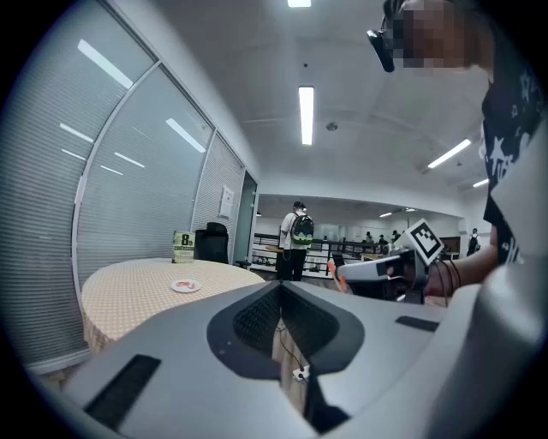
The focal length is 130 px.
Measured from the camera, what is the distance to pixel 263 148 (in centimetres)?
322.2

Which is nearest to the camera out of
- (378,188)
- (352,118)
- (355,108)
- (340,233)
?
(355,108)

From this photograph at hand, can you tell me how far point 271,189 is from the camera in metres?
3.397

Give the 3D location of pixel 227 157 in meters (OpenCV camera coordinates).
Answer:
(-0.780, -1.009, 1.930)

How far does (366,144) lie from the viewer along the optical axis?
2440 mm

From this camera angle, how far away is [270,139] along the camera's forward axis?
111.58 inches

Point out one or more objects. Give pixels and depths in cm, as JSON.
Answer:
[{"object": "backpack", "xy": [296, 240], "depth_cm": 191.9}]

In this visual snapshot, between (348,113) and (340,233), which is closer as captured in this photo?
(348,113)

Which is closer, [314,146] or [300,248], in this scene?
[300,248]

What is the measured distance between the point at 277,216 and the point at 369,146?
132.27 inches

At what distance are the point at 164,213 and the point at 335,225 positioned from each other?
447.9cm

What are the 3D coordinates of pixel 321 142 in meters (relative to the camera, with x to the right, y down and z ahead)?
(1.118, -1.840, 2.763)

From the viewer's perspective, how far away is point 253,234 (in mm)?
3324

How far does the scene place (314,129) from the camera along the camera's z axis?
7.956 ft

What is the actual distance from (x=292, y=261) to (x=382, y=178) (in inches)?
128.55

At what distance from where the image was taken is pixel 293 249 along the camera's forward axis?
204.6 cm

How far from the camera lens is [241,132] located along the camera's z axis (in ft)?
7.231

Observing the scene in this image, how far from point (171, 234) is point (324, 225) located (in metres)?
4.208
